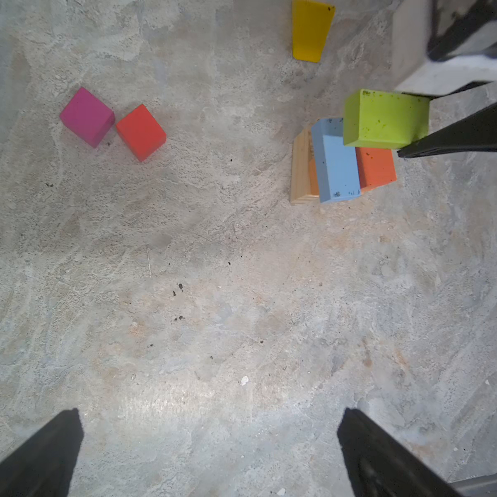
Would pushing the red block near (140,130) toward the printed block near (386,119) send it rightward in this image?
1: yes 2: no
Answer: 1
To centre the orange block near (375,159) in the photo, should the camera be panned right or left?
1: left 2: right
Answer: 2
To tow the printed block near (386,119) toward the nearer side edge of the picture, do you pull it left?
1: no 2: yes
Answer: 1
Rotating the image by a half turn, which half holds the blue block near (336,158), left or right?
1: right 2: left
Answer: 2
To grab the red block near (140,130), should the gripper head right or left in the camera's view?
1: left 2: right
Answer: 1
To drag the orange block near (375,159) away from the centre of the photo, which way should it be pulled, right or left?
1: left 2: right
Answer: 2
